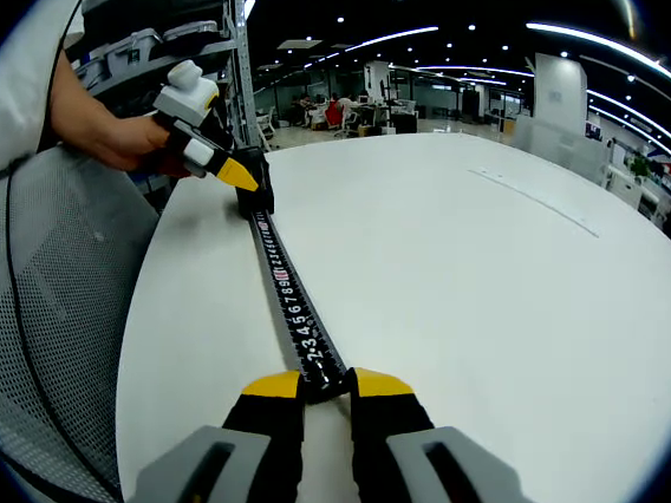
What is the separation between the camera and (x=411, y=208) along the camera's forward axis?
30.5cm

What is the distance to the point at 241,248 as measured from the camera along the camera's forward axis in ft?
0.82

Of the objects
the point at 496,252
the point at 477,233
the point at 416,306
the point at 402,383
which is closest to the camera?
the point at 402,383

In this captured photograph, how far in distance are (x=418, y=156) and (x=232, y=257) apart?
1.595ft

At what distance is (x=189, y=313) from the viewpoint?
0.570ft

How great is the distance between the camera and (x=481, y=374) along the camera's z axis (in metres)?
0.12

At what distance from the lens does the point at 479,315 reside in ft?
0.52

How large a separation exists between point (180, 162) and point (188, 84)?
10.5 centimetres

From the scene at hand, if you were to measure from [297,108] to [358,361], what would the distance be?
6465 mm

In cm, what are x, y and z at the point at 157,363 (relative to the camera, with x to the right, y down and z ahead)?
(-12.6, 8.0, 13.2)

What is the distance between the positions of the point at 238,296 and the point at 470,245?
0.23 m

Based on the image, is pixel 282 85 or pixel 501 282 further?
pixel 282 85

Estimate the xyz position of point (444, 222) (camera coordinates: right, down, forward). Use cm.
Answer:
(12.8, -3.4, 27.1)

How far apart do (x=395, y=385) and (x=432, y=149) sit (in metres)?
0.68

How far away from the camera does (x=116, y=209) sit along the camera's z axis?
240mm

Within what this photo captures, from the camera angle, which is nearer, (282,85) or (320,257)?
(320,257)

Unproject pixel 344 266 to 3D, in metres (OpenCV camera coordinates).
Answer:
(0.008, 0.013, 0.216)

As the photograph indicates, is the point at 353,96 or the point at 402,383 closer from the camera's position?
the point at 402,383

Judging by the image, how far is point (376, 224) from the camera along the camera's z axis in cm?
27.2

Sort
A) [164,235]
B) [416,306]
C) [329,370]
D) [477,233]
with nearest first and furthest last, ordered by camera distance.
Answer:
[329,370]
[416,306]
[477,233]
[164,235]

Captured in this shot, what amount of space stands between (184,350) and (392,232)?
22.2cm

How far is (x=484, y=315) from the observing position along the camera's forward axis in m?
0.16

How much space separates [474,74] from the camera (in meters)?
4.65
